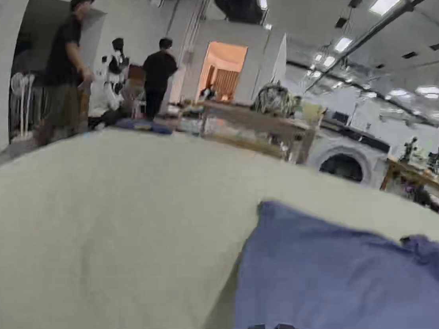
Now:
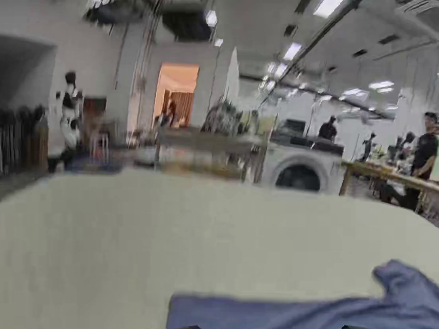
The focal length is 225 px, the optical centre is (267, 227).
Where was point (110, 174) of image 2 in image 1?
[157, 135]
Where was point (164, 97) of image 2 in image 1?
[209, 73]
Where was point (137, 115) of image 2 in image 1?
[181, 87]
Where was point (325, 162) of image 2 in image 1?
[371, 157]
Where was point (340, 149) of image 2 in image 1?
[386, 146]
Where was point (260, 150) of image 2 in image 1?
[306, 136]
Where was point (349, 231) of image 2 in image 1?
[392, 225]
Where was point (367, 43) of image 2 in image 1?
[419, 46]
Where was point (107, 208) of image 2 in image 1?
[159, 164]
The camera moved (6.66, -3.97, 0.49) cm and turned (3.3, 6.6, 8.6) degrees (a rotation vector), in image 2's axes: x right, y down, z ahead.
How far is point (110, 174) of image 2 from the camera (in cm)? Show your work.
In image 1: (157, 135)
Lens distortion: too large to triangulate
Estimated depth ~ 82.5 cm
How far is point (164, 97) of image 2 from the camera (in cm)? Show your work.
In image 1: (209, 73)
Lens distortion: too large to triangulate
Estimated depth ~ 523.4 cm
